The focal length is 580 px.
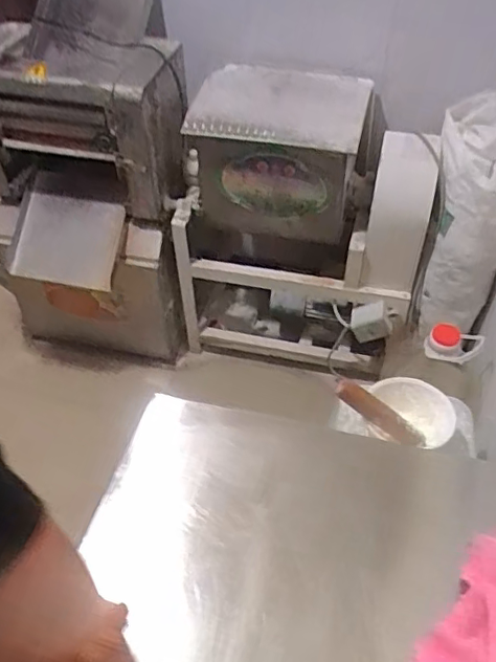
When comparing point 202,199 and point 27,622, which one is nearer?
point 27,622

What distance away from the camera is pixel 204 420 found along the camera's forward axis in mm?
801

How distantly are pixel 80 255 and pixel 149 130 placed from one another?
1.309 ft

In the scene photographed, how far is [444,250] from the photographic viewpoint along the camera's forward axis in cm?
156.3

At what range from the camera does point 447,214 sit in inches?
59.90

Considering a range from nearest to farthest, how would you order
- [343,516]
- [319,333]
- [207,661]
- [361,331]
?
1. [207,661]
2. [343,516]
3. [361,331]
4. [319,333]

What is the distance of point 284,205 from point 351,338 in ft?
1.651

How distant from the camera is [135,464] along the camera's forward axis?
759 millimetres

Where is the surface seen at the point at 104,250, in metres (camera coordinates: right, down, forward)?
(-0.393, -0.216, 1.647)

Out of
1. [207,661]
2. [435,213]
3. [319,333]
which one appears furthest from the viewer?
[319,333]

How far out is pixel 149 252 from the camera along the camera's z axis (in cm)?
169.8

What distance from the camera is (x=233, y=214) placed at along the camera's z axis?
5.390 ft

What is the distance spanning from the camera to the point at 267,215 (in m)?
1.619

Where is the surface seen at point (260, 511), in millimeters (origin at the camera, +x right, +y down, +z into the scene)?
(15, 222, 697)

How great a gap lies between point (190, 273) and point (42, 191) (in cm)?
46.6

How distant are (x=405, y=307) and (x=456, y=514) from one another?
103.4 centimetres

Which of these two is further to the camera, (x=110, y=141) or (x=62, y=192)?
(x=62, y=192)

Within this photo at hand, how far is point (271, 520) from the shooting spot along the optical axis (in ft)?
2.261

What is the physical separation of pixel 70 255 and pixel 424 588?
1.343 m

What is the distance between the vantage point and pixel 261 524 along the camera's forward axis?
2.254ft

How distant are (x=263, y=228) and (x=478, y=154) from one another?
596 mm

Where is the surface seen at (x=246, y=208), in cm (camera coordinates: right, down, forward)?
(-0.3, -32.5, 161.6)

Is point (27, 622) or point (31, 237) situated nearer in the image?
point (27, 622)
